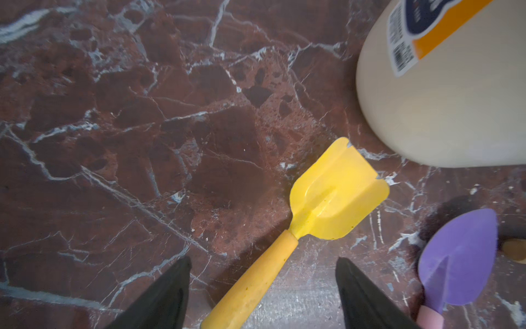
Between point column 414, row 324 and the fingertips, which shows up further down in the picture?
point column 414, row 324
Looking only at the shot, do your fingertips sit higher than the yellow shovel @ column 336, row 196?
no
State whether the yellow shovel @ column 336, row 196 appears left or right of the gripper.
right
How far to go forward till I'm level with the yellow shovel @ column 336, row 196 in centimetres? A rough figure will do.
9
